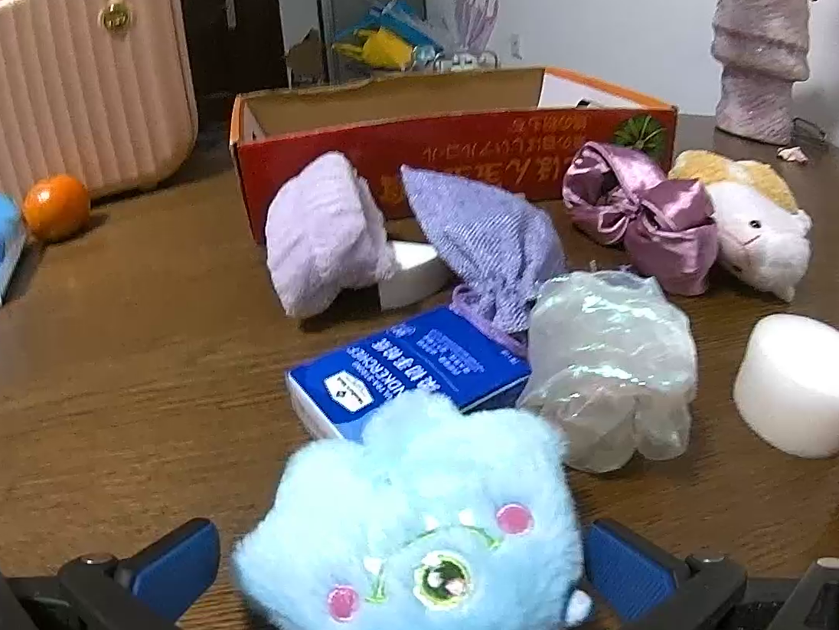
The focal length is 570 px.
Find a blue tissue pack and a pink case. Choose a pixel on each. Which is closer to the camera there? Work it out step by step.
Blue tissue pack: at (407, 362), depth ≈ 20.5 cm
Pink case: at (47, 79), depth ≈ 39.3 cm
Compare the depths: 20.5 < 39.3
Closer: blue tissue pack
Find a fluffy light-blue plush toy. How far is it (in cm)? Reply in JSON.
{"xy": [415, 546], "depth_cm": 13.0}
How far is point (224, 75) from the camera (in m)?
4.075
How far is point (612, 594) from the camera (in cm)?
12.2
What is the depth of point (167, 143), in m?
0.471
